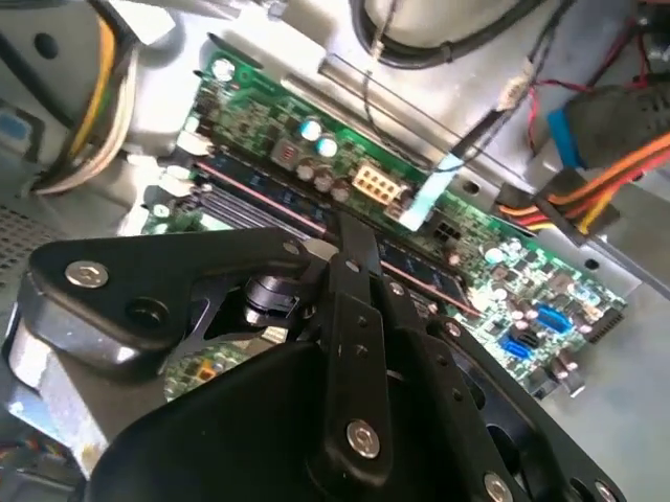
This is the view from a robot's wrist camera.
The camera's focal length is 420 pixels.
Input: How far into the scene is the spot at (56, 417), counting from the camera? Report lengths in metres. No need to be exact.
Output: 0.07 m.
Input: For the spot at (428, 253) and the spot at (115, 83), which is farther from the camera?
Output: The spot at (428, 253).
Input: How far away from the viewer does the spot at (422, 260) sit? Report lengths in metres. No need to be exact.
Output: 0.20 m.
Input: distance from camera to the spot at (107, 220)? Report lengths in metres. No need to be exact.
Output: 0.19 m.
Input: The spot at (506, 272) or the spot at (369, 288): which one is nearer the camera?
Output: The spot at (369, 288).
